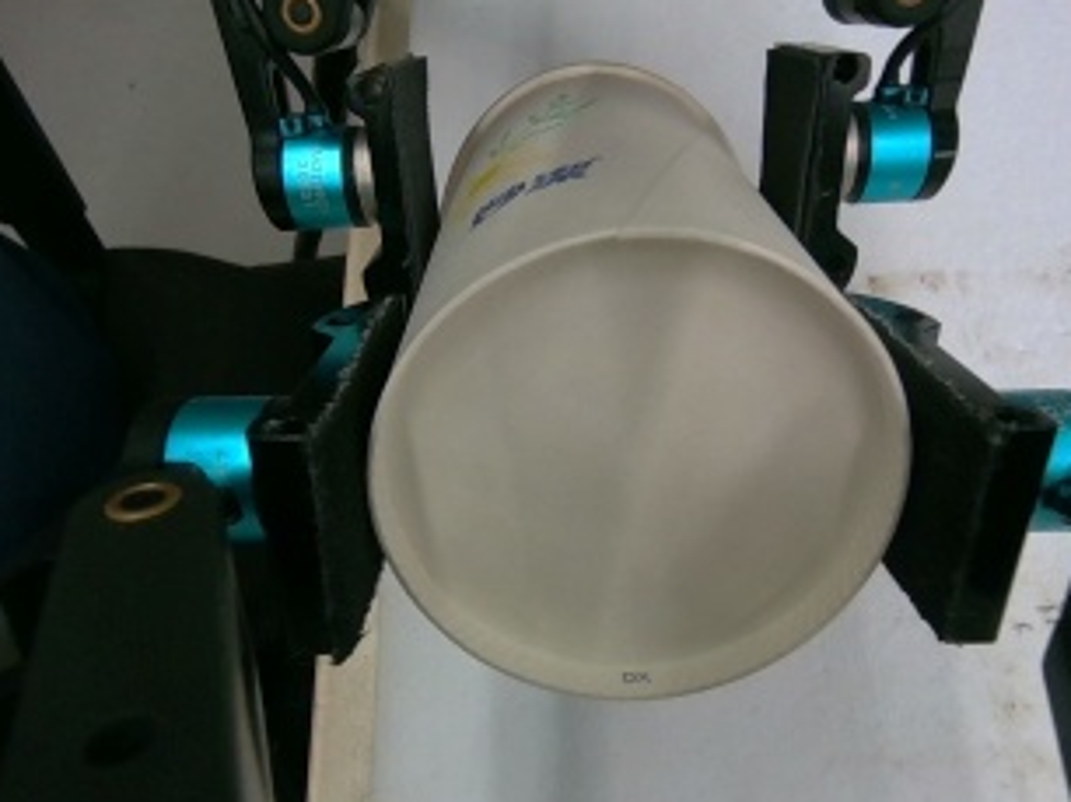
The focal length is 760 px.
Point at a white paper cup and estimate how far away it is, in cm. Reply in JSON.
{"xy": [642, 439], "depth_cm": 7.4}
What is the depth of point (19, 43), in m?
1.14
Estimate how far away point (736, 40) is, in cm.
26.8
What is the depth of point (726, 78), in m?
0.26
